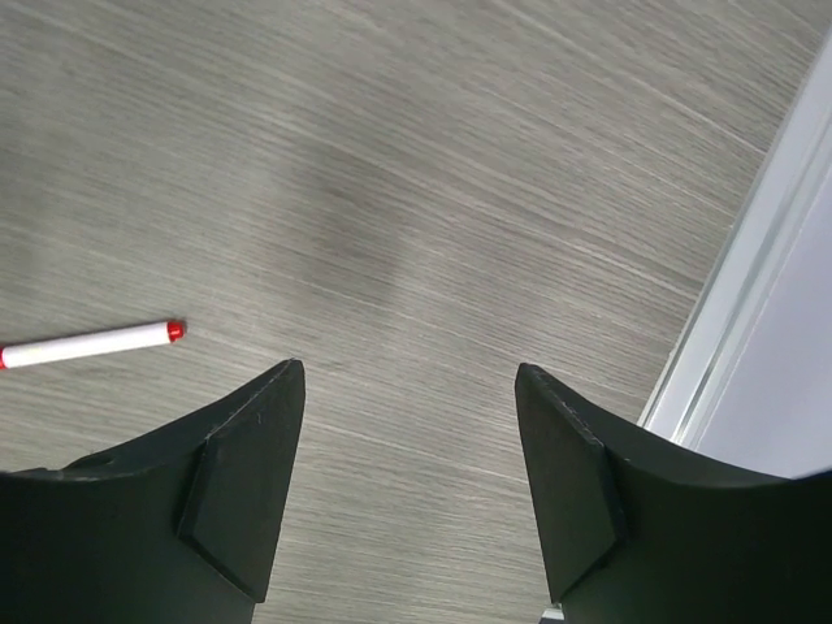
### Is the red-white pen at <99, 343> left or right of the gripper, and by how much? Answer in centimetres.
13.9 cm left

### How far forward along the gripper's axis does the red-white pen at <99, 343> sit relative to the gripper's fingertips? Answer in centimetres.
Approx. 5.0 cm

